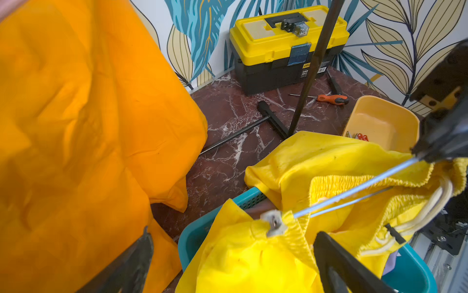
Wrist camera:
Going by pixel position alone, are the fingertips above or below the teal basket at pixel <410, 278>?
above
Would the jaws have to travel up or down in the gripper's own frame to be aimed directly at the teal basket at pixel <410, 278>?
down
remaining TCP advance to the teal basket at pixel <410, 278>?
around 0.085 m
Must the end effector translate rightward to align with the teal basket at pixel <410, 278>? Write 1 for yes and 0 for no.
1
